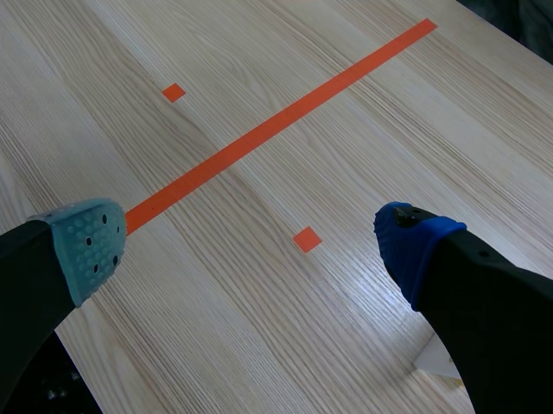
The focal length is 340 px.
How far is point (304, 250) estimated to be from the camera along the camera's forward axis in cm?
30.7

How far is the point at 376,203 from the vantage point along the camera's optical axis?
330 millimetres

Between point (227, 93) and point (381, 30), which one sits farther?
point (381, 30)

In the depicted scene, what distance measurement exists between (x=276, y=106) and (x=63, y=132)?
0.222 m

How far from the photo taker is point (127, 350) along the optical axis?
0.265 metres

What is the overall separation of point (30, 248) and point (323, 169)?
0.285 m

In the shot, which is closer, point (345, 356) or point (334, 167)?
point (345, 356)

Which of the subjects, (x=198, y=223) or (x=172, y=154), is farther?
(x=172, y=154)

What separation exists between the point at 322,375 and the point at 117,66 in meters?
0.382

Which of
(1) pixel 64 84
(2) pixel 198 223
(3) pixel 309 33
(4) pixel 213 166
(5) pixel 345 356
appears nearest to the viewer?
(5) pixel 345 356

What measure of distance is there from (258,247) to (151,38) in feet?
0.947

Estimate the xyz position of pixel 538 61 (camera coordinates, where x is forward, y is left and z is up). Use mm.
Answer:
(421, -326, 182)

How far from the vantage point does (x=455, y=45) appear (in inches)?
16.68

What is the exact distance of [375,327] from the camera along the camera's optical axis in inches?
11.20

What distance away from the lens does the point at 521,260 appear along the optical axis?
316 mm

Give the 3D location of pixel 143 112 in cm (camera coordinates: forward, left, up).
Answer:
(35.5, 14.5, 9.8)

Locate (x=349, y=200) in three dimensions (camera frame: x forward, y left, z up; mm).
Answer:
(330, -67, 5)

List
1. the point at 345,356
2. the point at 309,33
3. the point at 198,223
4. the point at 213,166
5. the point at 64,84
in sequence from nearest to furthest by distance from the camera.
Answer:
the point at 345,356, the point at 198,223, the point at 213,166, the point at 64,84, the point at 309,33

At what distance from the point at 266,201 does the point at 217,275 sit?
0.083 metres

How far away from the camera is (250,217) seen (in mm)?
316

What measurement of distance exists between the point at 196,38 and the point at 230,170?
0.614 ft

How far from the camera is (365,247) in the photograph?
1.023ft

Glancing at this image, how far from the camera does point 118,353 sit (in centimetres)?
26.4
